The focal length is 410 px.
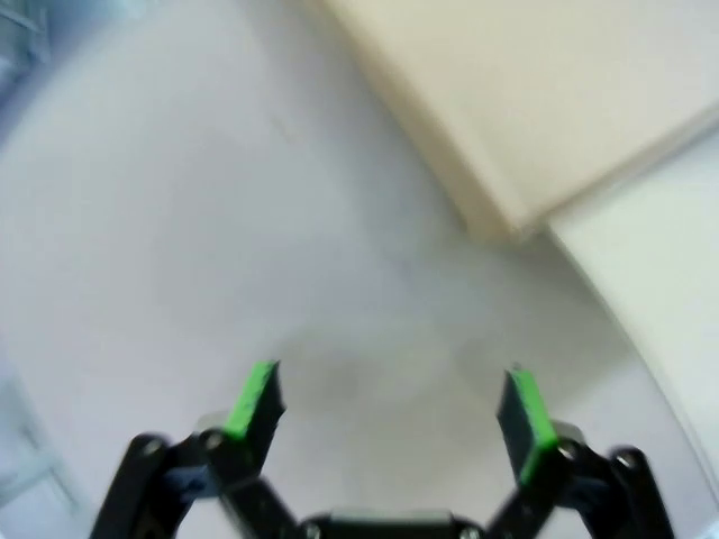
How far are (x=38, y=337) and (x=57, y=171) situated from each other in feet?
0.432

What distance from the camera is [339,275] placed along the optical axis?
0.210 m

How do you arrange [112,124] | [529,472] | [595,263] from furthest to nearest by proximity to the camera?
1. [112,124]
2. [595,263]
3. [529,472]

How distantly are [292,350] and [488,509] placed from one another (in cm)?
15.4

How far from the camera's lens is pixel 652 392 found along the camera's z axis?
0.192m

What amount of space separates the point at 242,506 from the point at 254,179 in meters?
0.175

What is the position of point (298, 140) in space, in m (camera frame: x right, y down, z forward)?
(-0.033, -0.072, 0.208)

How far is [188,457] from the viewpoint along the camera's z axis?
9.1cm

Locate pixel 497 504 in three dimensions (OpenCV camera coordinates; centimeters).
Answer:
(8.4, 14.0, 21.2)

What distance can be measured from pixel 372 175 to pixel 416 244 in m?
0.041

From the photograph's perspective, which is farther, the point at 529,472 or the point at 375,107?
the point at 375,107

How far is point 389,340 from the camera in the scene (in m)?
0.209

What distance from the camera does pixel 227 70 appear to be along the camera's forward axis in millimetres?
211

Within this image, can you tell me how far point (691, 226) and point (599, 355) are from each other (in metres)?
0.096

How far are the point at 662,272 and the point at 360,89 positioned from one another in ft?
0.644

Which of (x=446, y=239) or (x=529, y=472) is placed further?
(x=446, y=239)

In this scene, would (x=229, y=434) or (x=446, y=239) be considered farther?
(x=446, y=239)

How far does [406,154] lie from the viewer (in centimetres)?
20.0

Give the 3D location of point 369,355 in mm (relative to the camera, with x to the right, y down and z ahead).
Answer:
(5, 42, 212)

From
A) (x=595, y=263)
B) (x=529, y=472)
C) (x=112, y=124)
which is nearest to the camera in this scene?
(x=529, y=472)

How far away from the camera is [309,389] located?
0.218 metres

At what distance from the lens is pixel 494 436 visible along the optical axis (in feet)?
0.680

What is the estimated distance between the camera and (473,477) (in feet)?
0.694
